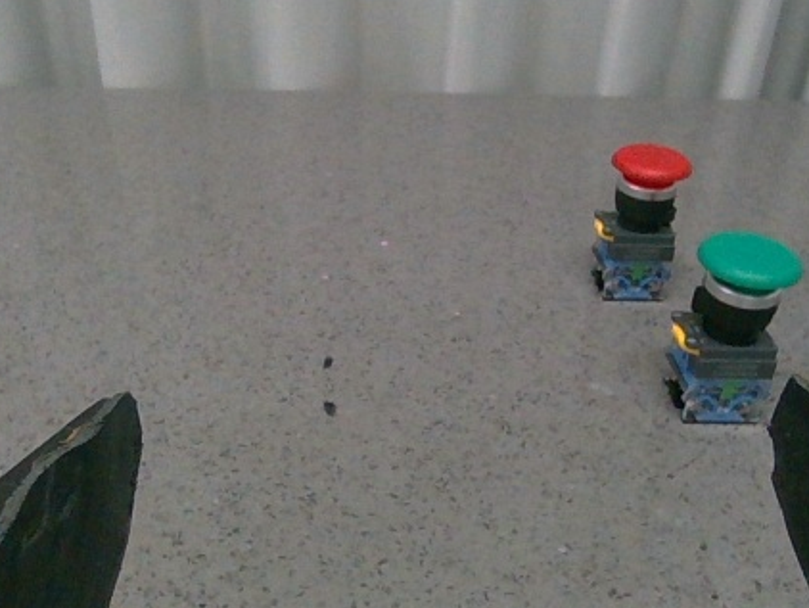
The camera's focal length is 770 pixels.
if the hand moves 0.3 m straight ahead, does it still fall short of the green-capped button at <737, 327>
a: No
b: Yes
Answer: a
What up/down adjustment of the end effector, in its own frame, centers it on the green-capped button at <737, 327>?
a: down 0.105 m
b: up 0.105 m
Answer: a
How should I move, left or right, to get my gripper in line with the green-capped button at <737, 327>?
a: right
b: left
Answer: a
